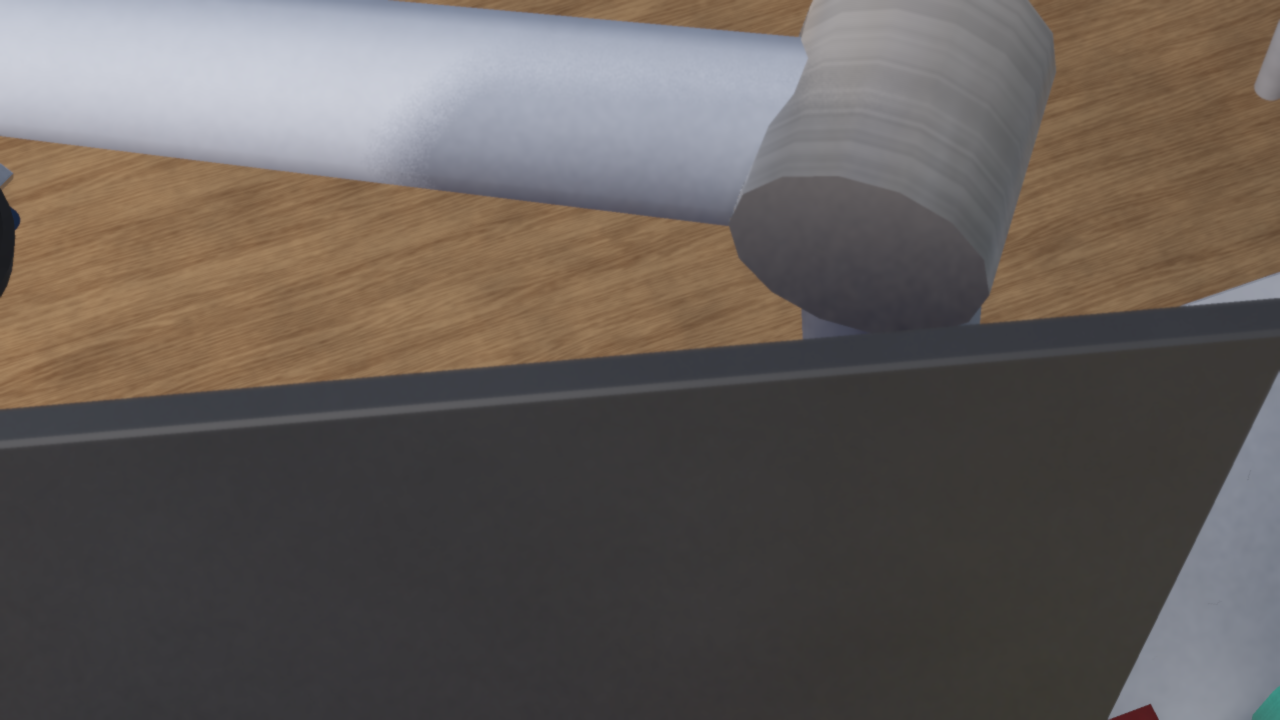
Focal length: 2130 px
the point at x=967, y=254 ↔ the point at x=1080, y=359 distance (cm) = 12.5
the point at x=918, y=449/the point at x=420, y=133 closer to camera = point at x=918, y=449
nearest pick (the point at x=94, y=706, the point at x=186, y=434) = point at x=186, y=434
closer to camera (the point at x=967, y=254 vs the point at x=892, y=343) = point at x=892, y=343
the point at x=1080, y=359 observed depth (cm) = 38.5
